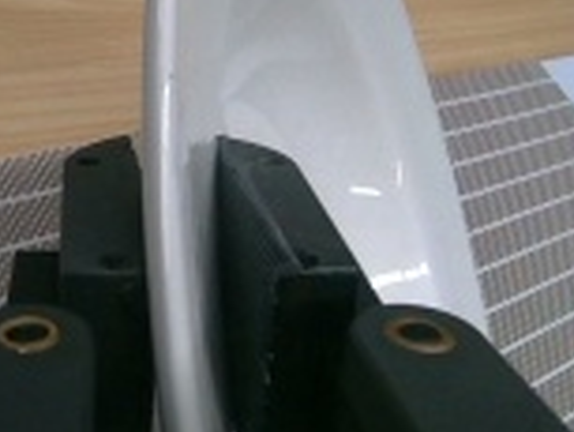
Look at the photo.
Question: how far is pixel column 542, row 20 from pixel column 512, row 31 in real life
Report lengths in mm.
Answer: 34

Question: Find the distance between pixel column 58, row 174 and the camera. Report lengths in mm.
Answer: 222

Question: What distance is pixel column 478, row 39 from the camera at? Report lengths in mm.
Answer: 431

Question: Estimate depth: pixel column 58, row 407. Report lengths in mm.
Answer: 62

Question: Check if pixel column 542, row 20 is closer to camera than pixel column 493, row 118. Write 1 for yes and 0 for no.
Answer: 0

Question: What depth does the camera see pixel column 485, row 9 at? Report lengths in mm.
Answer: 451

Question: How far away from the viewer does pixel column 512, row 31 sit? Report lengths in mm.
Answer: 453

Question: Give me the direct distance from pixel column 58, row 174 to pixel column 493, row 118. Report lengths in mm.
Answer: 197

